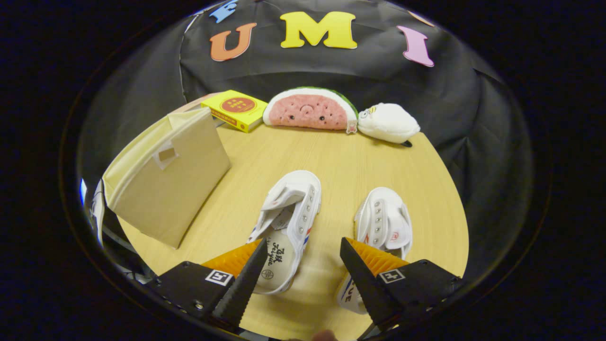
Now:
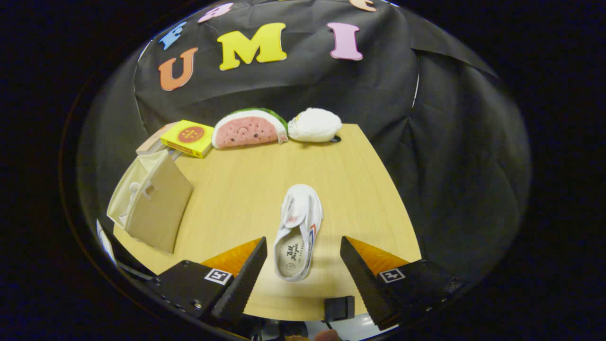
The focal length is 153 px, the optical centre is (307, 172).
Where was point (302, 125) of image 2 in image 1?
[379, 117]
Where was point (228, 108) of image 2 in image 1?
[286, 88]
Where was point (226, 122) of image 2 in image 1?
[287, 96]
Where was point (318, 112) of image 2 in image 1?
[395, 108]
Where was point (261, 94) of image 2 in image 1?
[324, 79]
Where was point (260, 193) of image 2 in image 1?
[324, 189]
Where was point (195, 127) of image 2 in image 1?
[244, 98]
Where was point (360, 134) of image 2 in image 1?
[429, 145]
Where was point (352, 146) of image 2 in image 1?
[424, 155]
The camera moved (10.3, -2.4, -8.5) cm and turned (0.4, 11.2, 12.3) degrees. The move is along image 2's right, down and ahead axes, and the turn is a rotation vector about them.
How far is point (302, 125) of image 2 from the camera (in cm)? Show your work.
Match in image 1: (379, 117)
Lens distortion: too large to triangulate
Depth ≈ 49.0 cm
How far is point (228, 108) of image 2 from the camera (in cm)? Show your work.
Match in image 1: (286, 88)
Lens distortion: too large to triangulate
Depth ≈ 66.5 cm
